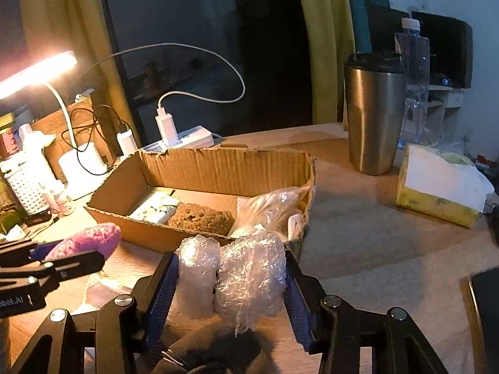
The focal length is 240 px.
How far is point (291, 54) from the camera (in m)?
0.81
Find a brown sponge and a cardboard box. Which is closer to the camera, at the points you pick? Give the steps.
Brown sponge: pixel (191, 217), depth ≈ 25.2 cm
Cardboard box: pixel (210, 178), depth ≈ 31.3 cm
Compare the depths: 25.2 < 31.3
Closer: brown sponge
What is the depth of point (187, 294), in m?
0.11
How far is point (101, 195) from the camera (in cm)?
28.6
